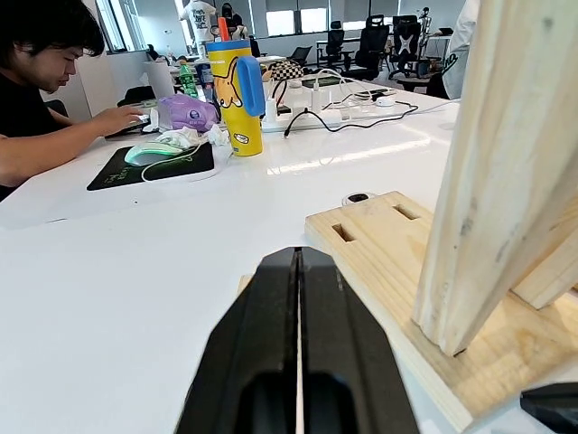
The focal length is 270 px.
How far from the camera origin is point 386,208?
33.3cm

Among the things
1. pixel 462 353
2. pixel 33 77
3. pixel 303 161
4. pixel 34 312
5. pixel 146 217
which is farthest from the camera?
pixel 33 77

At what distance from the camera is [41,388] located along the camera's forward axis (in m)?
0.207

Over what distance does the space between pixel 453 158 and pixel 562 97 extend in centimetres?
4.0

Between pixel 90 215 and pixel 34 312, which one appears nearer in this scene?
pixel 34 312

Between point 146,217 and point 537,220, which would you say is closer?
point 537,220

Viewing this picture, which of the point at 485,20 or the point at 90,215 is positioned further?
the point at 90,215

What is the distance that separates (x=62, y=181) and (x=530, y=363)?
30.91 inches

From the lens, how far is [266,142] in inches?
27.18

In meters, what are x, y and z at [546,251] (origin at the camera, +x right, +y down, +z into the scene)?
(0.174, 0.010, 0.188)

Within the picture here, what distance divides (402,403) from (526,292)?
226 millimetres

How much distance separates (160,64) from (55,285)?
1.074 m

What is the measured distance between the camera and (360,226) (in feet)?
1.004

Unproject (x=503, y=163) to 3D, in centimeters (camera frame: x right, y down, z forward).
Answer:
(7.5, -2.6, 9.8)

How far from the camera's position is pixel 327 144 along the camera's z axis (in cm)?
63.3

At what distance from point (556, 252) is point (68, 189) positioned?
0.724 m

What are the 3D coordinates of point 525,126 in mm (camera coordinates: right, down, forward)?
(74, -36, 88)

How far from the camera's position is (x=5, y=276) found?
324 mm

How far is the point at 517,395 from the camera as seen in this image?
159 mm

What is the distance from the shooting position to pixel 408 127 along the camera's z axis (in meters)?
0.686

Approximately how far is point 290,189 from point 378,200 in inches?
6.28

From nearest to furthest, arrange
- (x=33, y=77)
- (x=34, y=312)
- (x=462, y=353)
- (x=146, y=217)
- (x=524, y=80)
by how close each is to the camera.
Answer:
(x=524, y=80), (x=462, y=353), (x=34, y=312), (x=146, y=217), (x=33, y=77)

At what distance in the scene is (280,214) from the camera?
391mm
